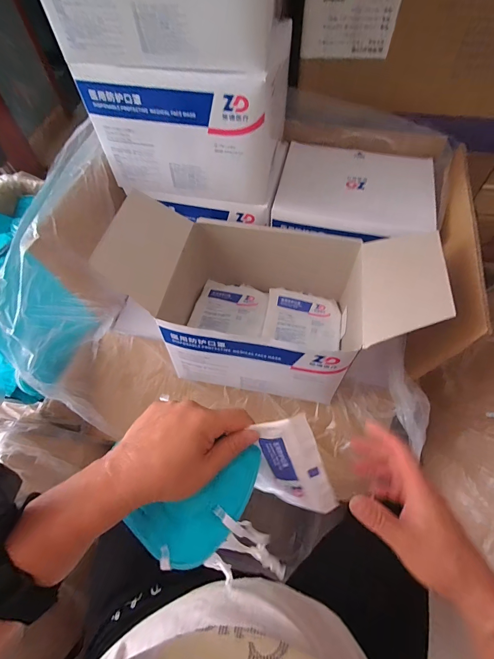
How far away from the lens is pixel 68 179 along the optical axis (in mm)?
509

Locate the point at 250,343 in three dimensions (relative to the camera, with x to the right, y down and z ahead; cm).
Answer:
(0.5, 1.8, 42.3)

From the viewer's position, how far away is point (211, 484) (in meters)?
0.28

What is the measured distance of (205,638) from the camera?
0.900ft

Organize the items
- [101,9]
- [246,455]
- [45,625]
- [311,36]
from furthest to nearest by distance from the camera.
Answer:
[311,36] → [45,625] → [101,9] → [246,455]

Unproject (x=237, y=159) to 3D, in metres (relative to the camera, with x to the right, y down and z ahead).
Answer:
(-0.014, -0.250, 0.482)

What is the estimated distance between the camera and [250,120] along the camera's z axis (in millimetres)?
431

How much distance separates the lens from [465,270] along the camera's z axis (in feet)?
1.47

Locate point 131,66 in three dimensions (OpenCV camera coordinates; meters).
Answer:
(-0.146, -0.331, 0.413)

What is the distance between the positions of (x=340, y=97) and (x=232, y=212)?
0.28 metres

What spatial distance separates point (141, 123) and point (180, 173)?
0.08 metres

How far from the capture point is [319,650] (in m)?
0.31

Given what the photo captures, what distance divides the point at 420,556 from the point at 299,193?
20.30 inches

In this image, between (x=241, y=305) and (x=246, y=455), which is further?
(x=241, y=305)

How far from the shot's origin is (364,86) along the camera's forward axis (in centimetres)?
57.0

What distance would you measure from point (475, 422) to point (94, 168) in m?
0.79

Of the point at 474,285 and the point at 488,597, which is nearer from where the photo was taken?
the point at 488,597

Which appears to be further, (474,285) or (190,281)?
(190,281)

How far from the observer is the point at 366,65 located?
0.55 meters

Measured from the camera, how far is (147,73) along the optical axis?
1.370 ft

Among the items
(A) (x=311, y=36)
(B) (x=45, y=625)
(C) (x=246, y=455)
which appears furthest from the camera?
(A) (x=311, y=36)

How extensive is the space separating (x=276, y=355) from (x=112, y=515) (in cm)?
25.8

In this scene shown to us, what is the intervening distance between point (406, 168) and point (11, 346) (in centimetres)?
69.7
